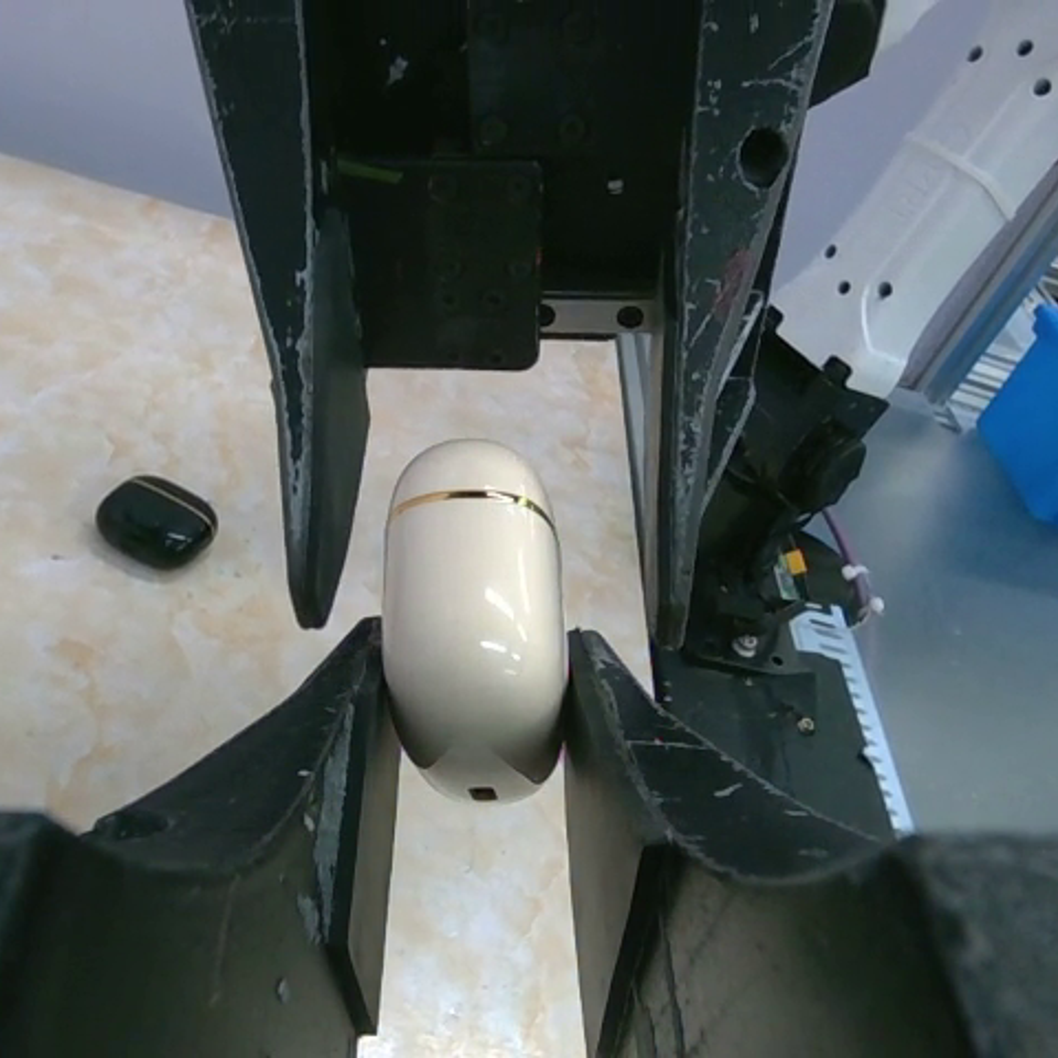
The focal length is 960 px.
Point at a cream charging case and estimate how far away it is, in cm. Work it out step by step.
Location: (474, 620)
Edge pixels: (474, 439), (474, 801)
Size in pixels = 801 - 439 = 362 px
True size ≈ 4.5 cm
Distance = focal length × true size / size in pixels = 960 × 4.5 / 362 = 11.9 cm
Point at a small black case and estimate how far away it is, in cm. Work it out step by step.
Location: (159, 523)
Edge pixels: (107, 498), (206, 547)
Size in pixels = √((206 - 107)² + (547 - 498)²) = 110 px
True size ≈ 5.3 cm
Distance = focal length × true size / size in pixels = 960 × 5.3 / 110 = 46.3 cm
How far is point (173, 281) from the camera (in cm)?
64.5
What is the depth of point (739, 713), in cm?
49.8
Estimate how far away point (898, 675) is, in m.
0.559
